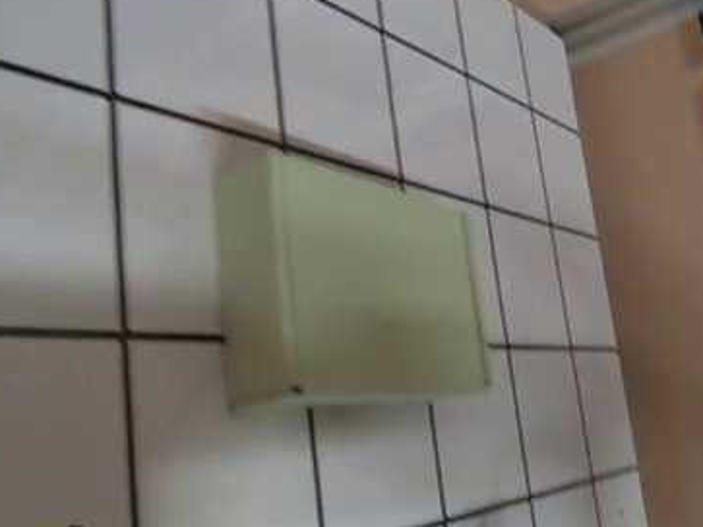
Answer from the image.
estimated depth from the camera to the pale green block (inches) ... 13.5
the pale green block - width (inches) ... 4.2
